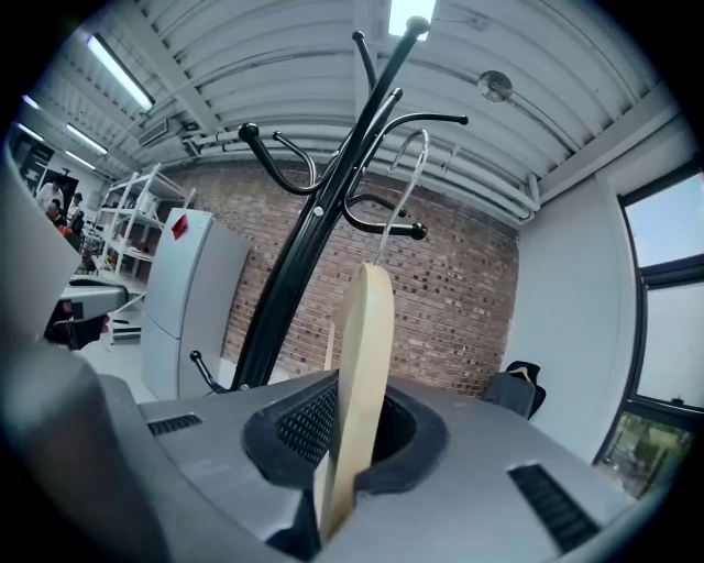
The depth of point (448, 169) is 115.6 cm.
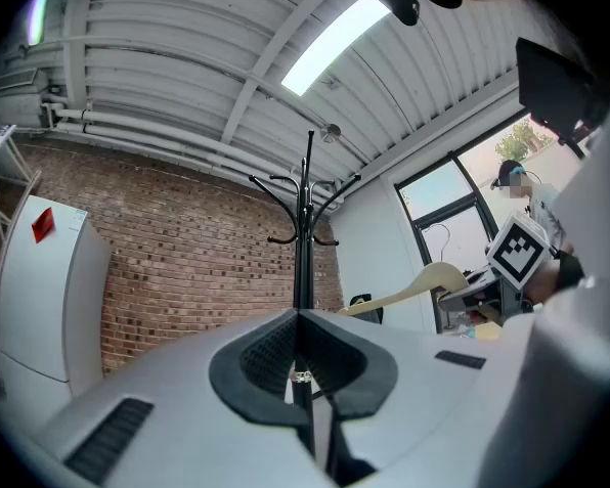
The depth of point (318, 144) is 172.8 cm.
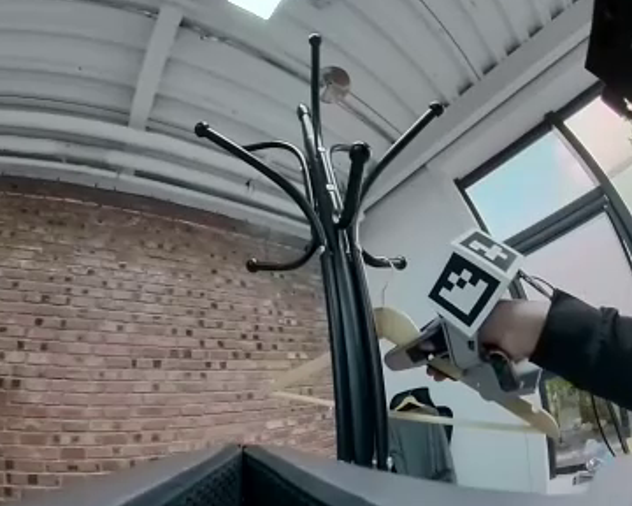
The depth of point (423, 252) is 211.2 cm.
